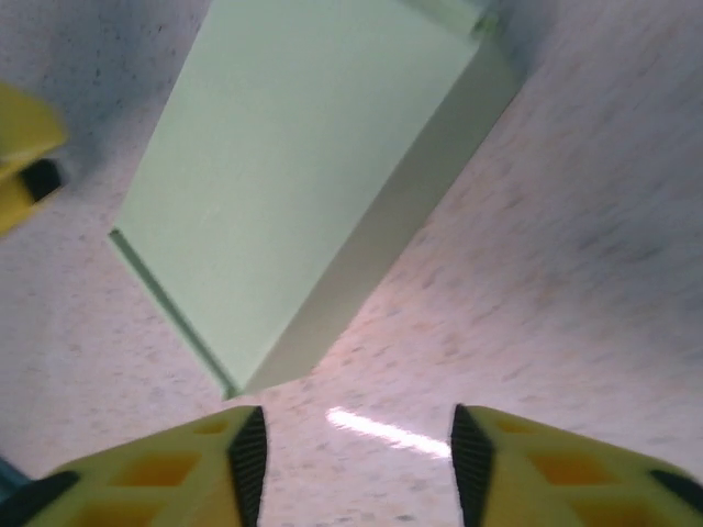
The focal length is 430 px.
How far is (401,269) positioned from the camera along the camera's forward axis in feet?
0.56

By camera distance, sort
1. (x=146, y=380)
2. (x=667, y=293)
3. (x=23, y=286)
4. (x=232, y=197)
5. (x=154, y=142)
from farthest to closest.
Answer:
(x=23, y=286) > (x=146, y=380) > (x=154, y=142) > (x=232, y=197) > (x=667, y=293)

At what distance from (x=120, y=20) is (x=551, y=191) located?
263mm

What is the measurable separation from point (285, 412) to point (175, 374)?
78 mm

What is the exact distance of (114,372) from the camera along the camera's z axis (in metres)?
0.27

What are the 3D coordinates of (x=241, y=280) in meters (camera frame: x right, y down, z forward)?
(-0.040, 0.005, 0.155)

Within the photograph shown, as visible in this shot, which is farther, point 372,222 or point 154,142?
point 154,142

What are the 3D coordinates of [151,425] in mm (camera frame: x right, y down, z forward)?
(-119, 93, 252)

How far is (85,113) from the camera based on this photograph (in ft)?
0.90

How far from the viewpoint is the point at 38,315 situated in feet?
1.03

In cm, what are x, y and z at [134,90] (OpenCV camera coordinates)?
(-12.8, -10.4, 24.9)

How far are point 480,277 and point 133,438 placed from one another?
233 millimetres

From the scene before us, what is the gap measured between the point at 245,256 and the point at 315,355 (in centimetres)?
5.4

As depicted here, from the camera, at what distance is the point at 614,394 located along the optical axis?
13.4cm

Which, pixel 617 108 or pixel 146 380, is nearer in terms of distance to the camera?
pixel 617 108

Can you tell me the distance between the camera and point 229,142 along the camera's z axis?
0.511 ft

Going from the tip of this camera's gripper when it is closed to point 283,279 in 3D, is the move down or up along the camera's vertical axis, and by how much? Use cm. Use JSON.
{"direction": "up", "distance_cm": 3.1}

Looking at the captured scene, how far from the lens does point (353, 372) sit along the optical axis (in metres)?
0.18

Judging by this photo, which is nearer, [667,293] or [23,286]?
[667,293]

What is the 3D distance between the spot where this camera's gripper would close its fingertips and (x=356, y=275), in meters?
0.07

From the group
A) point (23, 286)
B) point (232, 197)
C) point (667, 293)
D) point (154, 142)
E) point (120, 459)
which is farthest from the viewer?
point (23, 286)

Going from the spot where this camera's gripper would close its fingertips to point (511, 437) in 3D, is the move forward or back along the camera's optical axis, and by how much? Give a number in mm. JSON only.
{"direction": "back", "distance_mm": 20}

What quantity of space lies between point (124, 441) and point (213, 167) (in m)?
0.20

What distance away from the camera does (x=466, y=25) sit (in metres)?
0.11

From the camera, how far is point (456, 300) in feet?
0.52

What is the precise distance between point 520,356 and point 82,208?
0.916ft

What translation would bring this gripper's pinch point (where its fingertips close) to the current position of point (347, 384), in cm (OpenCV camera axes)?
(-0.4, 1.5, 9.0)
